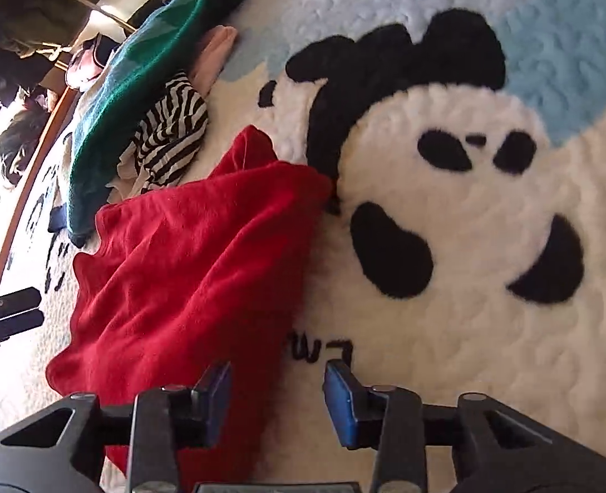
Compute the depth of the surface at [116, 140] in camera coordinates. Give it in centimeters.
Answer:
37.0 cm
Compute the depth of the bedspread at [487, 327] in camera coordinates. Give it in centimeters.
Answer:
13.0 cm
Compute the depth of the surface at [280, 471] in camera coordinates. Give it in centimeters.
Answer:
16.0 cm
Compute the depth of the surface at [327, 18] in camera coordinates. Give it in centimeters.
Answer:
27.5 cm
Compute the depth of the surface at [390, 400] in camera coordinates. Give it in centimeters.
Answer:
8.8 cm
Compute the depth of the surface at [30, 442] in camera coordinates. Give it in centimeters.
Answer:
6.0 cm
